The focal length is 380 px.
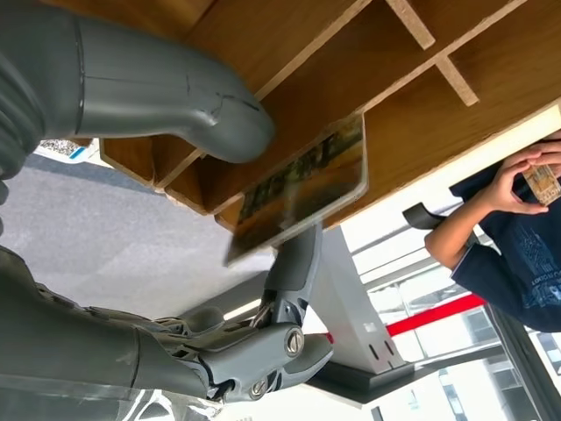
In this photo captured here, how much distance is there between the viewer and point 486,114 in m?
0.115

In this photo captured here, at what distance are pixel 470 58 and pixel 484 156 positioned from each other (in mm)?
393

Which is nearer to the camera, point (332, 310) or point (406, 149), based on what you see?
point (406, 149)

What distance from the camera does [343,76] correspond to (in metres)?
0.121

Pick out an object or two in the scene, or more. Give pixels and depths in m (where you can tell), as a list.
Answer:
- wooden compartment tray [381, 80]: 0.111 m
- picture-printed card [299, 185]: 0.118 m
- small card [543, 183]
- seated person [557, 237]

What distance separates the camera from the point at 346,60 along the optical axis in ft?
0.397

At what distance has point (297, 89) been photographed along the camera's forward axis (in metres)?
0.132

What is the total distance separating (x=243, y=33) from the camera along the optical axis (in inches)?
4.76

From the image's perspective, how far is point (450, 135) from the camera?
0.121 meters

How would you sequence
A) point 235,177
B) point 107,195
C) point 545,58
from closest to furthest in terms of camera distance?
point 545,58 → point 235,177 → point 107,195

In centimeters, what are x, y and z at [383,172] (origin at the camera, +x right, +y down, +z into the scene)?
(3.6, -1.3, 13.5)

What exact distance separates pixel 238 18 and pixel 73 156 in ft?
0.502

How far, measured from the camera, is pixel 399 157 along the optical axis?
13.2 cm

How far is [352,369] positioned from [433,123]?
1.071 metres

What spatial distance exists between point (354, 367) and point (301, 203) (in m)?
1.086

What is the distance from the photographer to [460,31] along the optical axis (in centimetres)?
9.8

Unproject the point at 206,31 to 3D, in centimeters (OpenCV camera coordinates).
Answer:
(-2.7, -6.5, 13.6)

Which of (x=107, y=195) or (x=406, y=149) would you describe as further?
(x=107, y=195)
